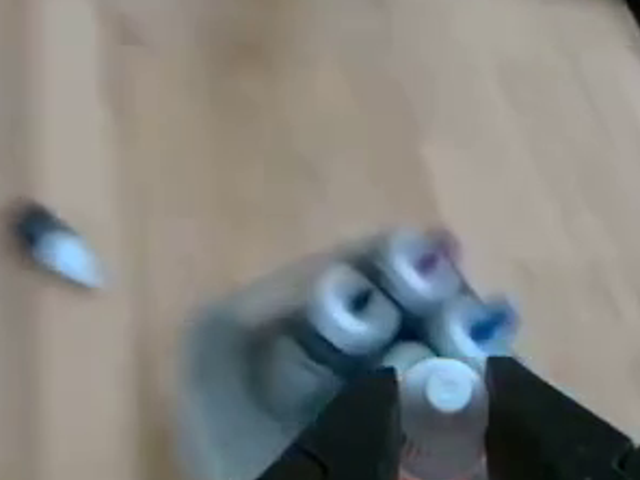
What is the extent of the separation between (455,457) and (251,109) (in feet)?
1.19

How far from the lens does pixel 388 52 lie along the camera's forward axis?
514 mm

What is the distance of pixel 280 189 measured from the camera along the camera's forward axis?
0.41 metres

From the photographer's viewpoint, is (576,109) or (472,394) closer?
(472,394)

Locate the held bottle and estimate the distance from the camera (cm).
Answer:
[437, 398], 9.4 cm

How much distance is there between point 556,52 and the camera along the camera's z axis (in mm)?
598

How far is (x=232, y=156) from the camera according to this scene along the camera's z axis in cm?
41.4

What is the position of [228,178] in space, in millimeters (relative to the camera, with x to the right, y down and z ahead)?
(-51, -34, 405)

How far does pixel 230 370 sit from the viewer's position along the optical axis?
0.34m

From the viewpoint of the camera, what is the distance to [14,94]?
382mm

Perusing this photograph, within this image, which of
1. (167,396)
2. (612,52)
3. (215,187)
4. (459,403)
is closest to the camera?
(459,403)

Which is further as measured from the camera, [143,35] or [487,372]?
[143,35]

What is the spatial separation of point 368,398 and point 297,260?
0.997 feet

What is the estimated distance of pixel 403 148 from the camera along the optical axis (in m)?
0.47

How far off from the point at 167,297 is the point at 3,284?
0.07 m

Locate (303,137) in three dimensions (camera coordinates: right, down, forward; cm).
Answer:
(-0.9, -6.3, 44.2)

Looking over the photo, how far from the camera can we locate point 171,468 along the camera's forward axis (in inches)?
12.28

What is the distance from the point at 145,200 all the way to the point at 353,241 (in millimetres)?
118
